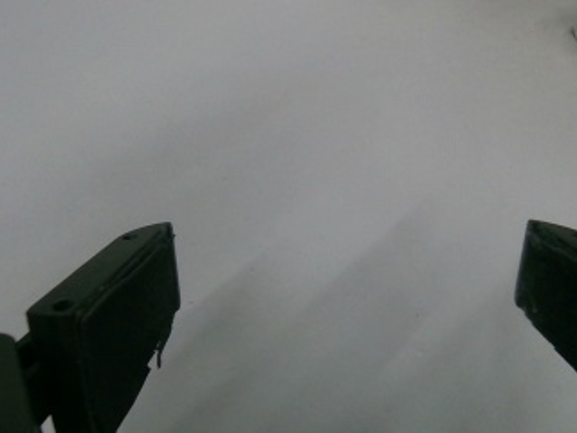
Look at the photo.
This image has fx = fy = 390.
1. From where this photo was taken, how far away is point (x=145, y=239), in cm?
8.2 centimeters
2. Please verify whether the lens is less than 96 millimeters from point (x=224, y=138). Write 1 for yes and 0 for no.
0
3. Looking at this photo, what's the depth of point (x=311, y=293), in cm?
12.5 centimeters
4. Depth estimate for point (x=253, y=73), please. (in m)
0.167 meters
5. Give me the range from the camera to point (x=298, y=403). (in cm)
11.1 centimeters
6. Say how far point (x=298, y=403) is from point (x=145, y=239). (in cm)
6.5 centimeters
